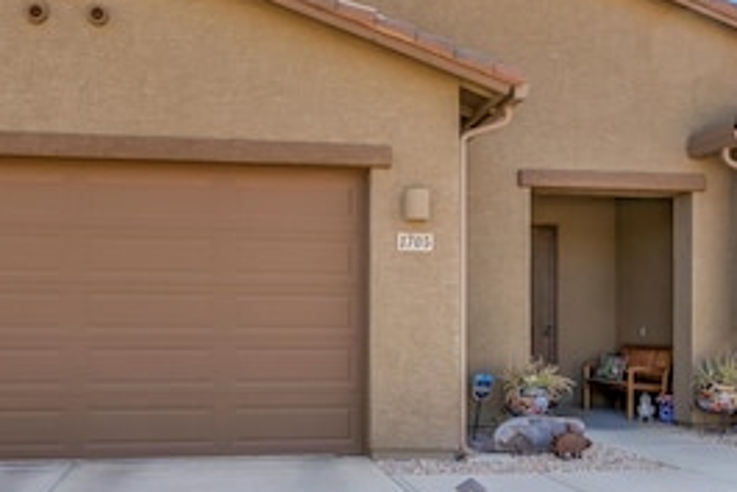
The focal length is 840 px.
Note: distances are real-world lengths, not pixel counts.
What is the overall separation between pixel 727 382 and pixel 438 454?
403 cm

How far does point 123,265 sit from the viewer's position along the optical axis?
754cm

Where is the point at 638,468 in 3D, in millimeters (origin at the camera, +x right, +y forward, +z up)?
(2449, 7522, -2034)

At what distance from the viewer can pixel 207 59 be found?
7.66m

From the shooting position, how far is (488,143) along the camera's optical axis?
33.3ft

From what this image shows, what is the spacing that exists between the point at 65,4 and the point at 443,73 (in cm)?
345

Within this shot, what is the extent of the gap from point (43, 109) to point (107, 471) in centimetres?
320

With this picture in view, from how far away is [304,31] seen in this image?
7.85 meters

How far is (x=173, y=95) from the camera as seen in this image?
7572 millimetres

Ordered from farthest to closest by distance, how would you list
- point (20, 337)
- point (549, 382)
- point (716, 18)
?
point (716, 18), point (549, 382), point (20, 337)

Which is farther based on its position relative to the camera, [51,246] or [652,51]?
[652,51]

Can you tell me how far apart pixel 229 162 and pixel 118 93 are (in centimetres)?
114

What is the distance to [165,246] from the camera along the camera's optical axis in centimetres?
762

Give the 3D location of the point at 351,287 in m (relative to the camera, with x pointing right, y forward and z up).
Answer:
(-0.16, 7.86, -0.41)

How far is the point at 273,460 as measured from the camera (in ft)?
24.6

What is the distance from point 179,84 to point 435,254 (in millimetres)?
2781

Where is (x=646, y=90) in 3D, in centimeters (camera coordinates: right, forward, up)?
(343, 1064, 190)

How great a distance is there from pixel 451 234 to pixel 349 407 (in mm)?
1890

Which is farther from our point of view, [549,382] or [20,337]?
[549,382]

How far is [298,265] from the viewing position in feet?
25.6

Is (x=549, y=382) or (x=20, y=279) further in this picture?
(x=549, y=382)

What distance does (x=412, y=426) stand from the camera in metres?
7.72

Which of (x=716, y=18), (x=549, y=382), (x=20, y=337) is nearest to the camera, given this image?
(x=20, y=337)
